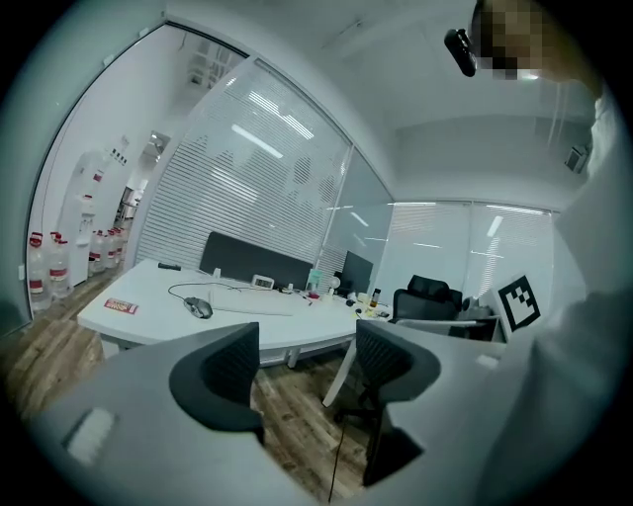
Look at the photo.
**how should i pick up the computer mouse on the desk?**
grip its sides, mind the cable

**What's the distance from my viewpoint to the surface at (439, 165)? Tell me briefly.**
Looking through the camera, the surface at (439, 165) is about 1.77 m away.

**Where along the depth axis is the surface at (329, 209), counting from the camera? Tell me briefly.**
Relative to the camera, the surface at (329, 209) sits at a depth of 1.36 m.

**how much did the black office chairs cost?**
i can't tell the price of the chairs from a photo.

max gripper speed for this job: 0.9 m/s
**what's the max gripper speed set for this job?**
0.9 m/s

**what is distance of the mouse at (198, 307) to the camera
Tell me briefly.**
The distance from the camera to the mouse at (198, 307) is 0.37 m.

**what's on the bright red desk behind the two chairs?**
the desk is white, not red; it has a monitor and a mouse on it

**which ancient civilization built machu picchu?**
the inca built machu picchu in the 15th century.

